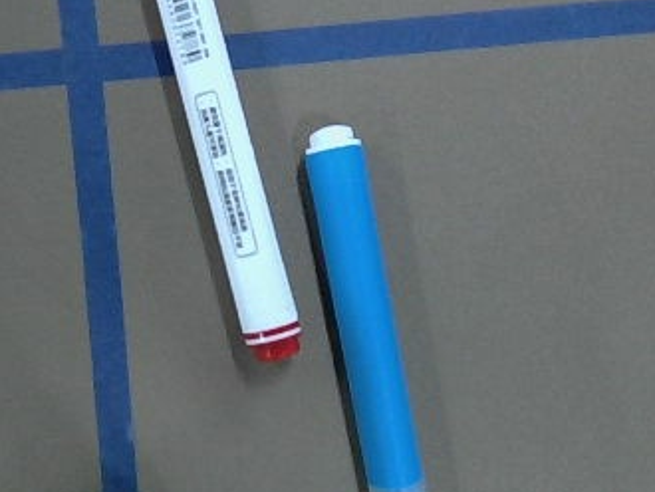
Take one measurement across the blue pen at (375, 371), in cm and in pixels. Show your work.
True size ~ 1.4 cm
Endpoints: (349, 376), (401, 367)
Size in the image = sqrt((401 - 349)**2 + (376 - 367)**2) = 53 px
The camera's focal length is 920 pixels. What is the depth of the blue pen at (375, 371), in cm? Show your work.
Distance from the camera = focal length * true size / size in the image = 920 * 1.4 / 53 = 24.3 cm
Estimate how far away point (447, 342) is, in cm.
25.6
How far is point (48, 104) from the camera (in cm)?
25.2
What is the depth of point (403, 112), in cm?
25.5
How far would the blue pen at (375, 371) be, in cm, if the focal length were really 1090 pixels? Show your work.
Distance from the camera = focal length * true size / size in the image = 1090 * 1.4 / 53 = 28.8 cm
